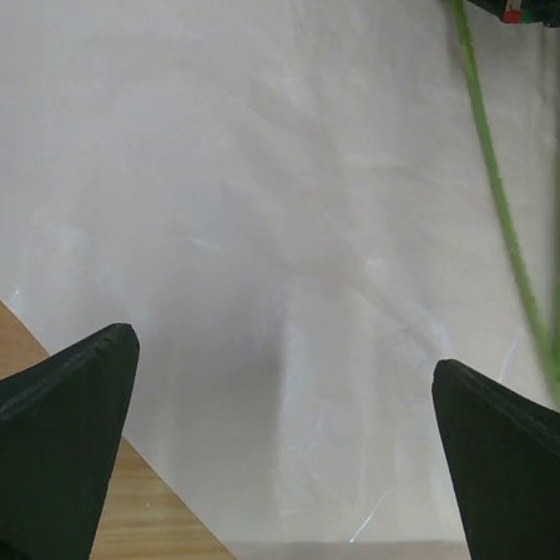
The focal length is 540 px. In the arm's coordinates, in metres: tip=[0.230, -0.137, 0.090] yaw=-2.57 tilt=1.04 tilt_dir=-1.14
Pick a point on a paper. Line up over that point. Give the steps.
Paper: at (190, 164)
Spot straight below the gripper: (235, 372)
Gap right in the picture: about -0.022 m
Gap up in the picture: about 0.088 m
Picture right, in the arm's axes = (cos(yaw), sin(yaw)) = (cos(-2.57), sin(-2.57)) = (-0.841, -0.541)
Picture up, in the arm's axes = (-sin(yaw), cos(yaw)) = (0.541, -0.841)
Move = gap right * picture right + gap up * picture up = -0.022 * (-0.841, -0.541) + 0.088 * (0.541, -0.841) = (0.066, -0.062) m
New position = tip + move = (0.230, -0.137) + (0.066, -0.062) = (0.296, -0.199) m
Length of the move = sqrt(0.066^2 + (-0.062)^2) = 0.091 m
Already lined up (within 0.02 m)? 0.091 >= 0.02, so no
